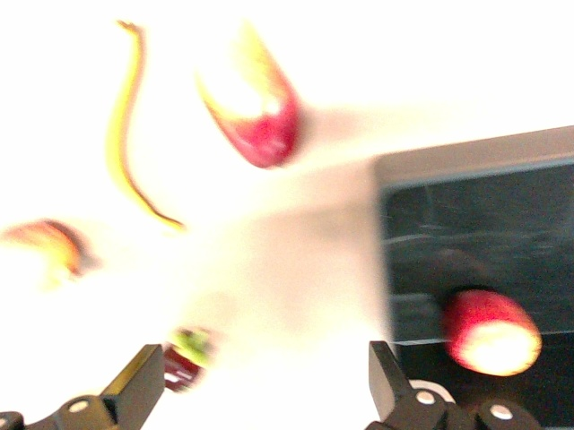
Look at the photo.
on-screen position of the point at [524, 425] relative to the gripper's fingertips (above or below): below
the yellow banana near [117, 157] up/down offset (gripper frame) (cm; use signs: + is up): 10.5
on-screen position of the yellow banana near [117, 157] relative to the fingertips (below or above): above
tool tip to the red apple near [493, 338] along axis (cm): 14.4
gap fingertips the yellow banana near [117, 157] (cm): 24.1
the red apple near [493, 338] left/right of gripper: right
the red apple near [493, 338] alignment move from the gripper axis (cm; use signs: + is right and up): [19.5, -5.9]
